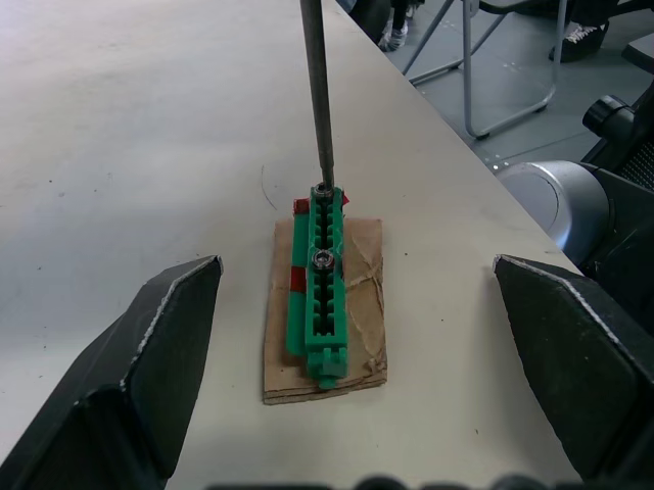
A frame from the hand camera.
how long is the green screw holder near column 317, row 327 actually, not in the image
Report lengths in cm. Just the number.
4.9
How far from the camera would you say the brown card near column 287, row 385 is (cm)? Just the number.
8.8
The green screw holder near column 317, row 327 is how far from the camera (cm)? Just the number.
8.9
